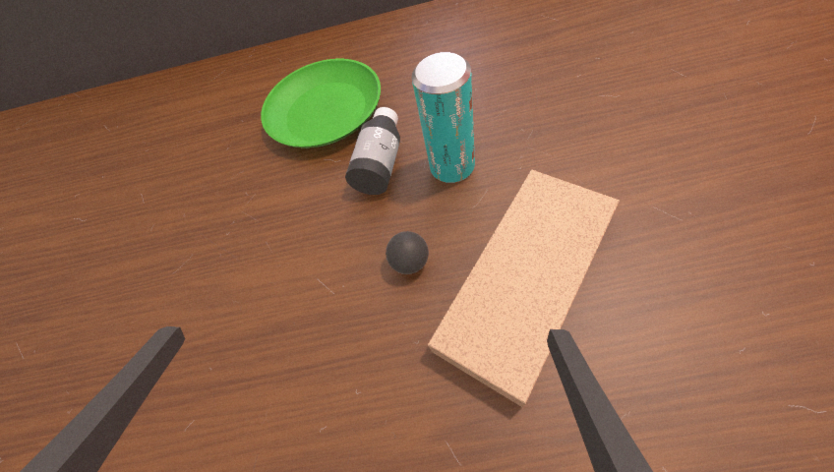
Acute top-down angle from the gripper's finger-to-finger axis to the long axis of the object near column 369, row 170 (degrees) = 80
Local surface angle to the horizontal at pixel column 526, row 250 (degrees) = 0
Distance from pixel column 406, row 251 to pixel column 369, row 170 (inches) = 4.2
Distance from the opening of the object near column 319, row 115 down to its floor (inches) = 0.8
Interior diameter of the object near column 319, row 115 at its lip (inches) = 6.4
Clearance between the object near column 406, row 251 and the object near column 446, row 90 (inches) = 3.2
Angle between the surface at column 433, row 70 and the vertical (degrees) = 90
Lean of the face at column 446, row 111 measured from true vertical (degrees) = 0
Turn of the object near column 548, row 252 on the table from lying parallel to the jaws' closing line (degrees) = 58
